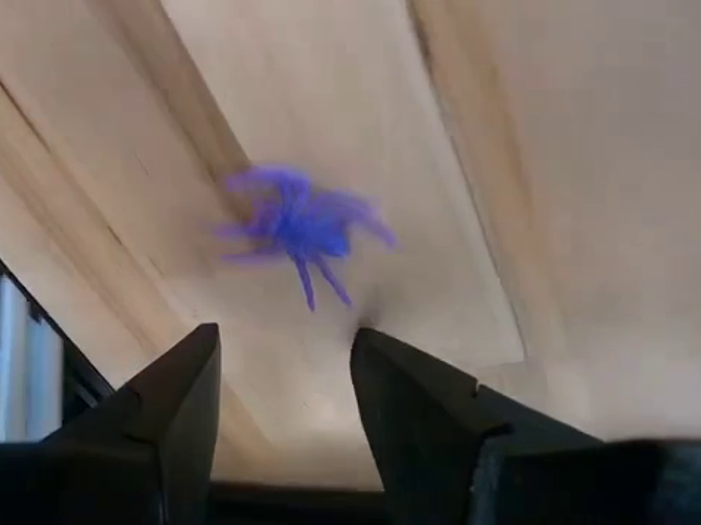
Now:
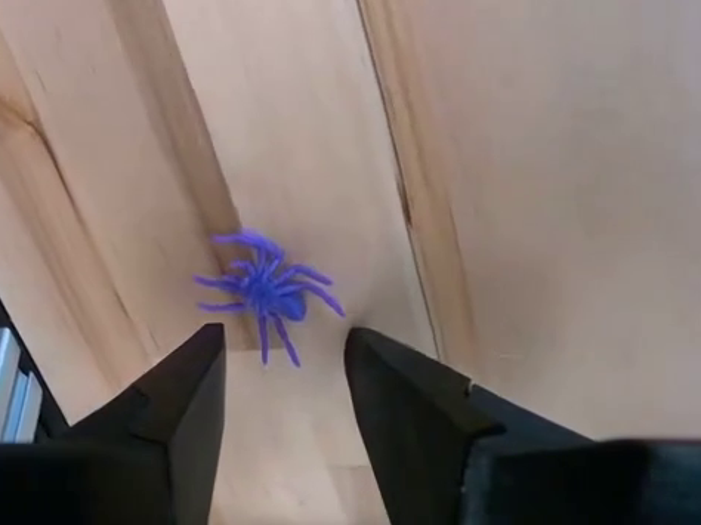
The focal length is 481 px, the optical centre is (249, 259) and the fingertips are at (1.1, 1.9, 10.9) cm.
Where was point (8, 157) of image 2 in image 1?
out of view
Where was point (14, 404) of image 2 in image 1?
[32, 353]
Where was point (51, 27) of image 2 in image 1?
out of view
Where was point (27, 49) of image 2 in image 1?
out of view
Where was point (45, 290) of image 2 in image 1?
[30, 230]
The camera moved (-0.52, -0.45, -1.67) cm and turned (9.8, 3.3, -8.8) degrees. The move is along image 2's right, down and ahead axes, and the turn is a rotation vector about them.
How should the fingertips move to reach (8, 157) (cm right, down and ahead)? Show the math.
Same point in image 1: out of view, so can't triangulate
Depth ≈ 12.9 cm
Right of the camera = (x − centre x) × depth / focal length = (8 − 249) × 12.9 / 481 = -6.5 cm
Down from the camera = (y − centre y) × depth / focal length = (157 − 259) × 12.9 / 481 = -2.7 cm
From the fingertips = (right, down, depth) − fingertips = (-6.5, -2.7, 12.9) − (1.1, 1.9, 10.9) = (-7.6, -4.6, 2.0) cm
Is that point where the fingertips would close? no
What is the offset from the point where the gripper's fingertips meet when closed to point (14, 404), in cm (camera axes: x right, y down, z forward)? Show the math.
Same point in image 1: (32, 353)
Lens distortion: small
Corrected for the turn = (32, 353) rotated by (-9.8, -3.3, 8.8) degrees = (-32, 406)
Disparity in x = -32 − 14 = -46 px
Pixels from centre = -32 − 249 = -281 px
Depth = (focal length × move right − pixels from centre × move ahead) / disparity = (481 × (-0.52) − (-281) × (-1.67)) / (-46) = (-250.12 − 469.27) / (-46) = -719.39 / (-46) = 15.6 cm
Right of the camera = (x − centre x) × depth / focal length = (14 − 249) × 15.6 / 481 = -7.6 cm
Down from the camera = (y − centre y) × depth / focal length = (404 − 259) × 15.6 / 481 = 4.7 cm
From the fingertips = (right, down, depth) − fingertips = (-7.6, 4.7, 15.6) − (1.1, 1.9, 10.9) = (-8.7, 2.8, 4.7) cm
Is that point where the fingertips would close? no
